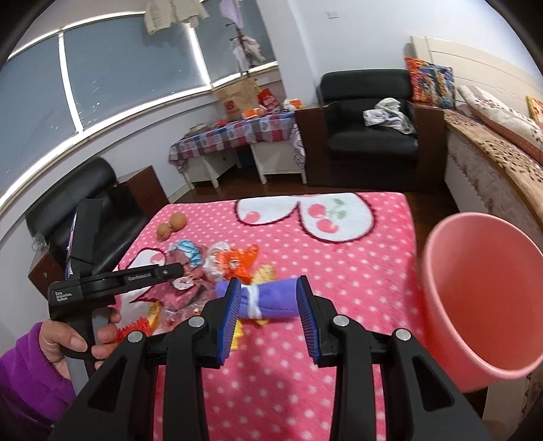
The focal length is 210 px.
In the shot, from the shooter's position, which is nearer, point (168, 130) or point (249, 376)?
point (249, 376)

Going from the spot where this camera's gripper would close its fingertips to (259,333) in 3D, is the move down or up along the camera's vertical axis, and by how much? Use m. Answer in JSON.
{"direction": "down", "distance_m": 0.068}

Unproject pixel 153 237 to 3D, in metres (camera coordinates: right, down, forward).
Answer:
(-0.249, 0.014, 0.399)

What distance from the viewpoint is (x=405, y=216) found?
0.858 ft

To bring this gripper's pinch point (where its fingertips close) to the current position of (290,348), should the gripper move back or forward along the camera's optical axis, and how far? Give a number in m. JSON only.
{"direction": "forward", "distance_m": 0.045}

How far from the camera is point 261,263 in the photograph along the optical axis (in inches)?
10.83

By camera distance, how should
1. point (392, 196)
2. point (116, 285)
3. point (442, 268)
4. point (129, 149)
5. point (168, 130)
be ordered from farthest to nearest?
point (168, 130) > point (129, 149) > point (392, 196) > point (442, 268) > point (116, 285)

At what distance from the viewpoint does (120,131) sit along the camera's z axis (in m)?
1.29

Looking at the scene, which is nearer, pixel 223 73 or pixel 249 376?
pixel 249 376

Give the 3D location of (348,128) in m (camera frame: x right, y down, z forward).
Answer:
(0.512, -0.670, 1.182)

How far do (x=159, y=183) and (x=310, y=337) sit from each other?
1.17 metres

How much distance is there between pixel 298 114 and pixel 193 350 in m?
1.30

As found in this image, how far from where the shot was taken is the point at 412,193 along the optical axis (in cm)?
106.1

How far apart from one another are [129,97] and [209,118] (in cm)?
104.5

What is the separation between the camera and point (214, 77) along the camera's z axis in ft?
6.31

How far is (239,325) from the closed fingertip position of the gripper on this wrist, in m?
0.10

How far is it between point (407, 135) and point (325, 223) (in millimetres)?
1085

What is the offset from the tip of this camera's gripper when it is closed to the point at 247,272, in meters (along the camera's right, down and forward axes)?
(-0.028, 0.014, 0.118)

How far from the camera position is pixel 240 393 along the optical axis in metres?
0.14

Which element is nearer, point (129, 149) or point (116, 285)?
point (116, 285)

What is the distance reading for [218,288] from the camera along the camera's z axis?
0.21 metres

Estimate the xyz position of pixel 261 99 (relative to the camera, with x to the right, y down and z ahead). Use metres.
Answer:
(-0.083, -1.240, 1.701)

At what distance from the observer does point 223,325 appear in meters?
0.08

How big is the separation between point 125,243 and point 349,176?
133.9 cm

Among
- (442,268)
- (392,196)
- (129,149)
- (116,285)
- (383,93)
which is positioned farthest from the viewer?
(129,149)

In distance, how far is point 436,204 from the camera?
0.92 meters

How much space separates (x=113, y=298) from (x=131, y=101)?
1.99 meters
